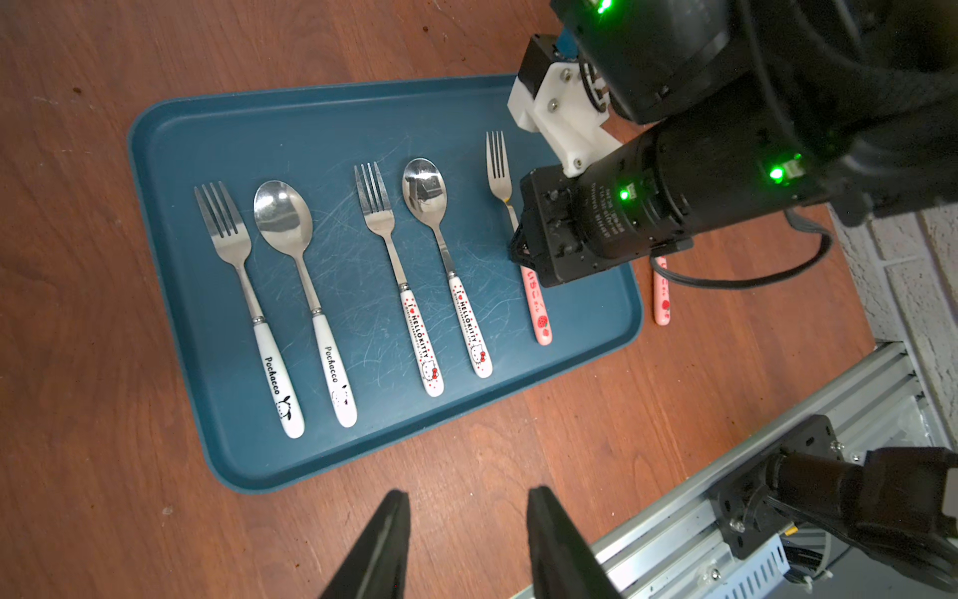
> need to line the fingers up with the matching pink spoon at (662, 303), which way, left or right?
right
> Distance and direction, both horizontal and vertical, from the gripper's aim to the tray at (170, 134)? Report lengths in m. No need to be exact.
0.22 m to the left; 0.08 m up
> 0.6 m forward along the gripper axis — would that still leave it short of the matching pink spoon at (662, 303)? Return a boolean.
false
> Would moving the gripper 0.4 m in its pointing direction leave it still before the tray at (170, 134)? Return a boolean.
false
